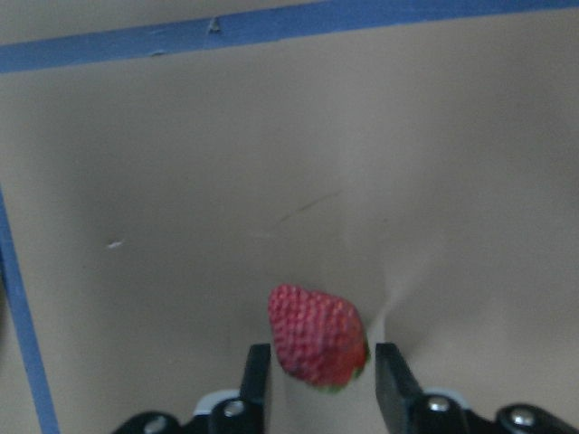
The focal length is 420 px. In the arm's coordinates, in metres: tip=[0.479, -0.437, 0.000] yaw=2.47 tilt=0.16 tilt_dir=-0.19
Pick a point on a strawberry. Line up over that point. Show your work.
Strawberry: at (320, 343)
Where the gripper would land: (322, 369)
Offset right in the picture ≈ 0.001 m
Offset up in the picture ≈ 0.020 m
Picture right, in the arm's axes = (cos(yaw), sin(yaw)) = (cos(2.47), sin(2.47)) = (-0.783, 0.622)
Picture up, in the arm's axes = (-sin(yaw), cos(yaw)) = (-0.622, -0.783)
Move = offset right × picture right + offset up × picture up = 0.001 × (-0.783, 0.622) + 0.020 × (-0.622, -0.783) = (-0.013, -0.015) m
Target = tip + move = (0.479, -0.437) + (-0.013, -0.015) = (0.466, -0.452) m
Distance to move = √((-0.013)² + (-0.015)²) = 0.01985 m
Lined up already (within 0.02 m)? 0.01985 < 0.02, so yes
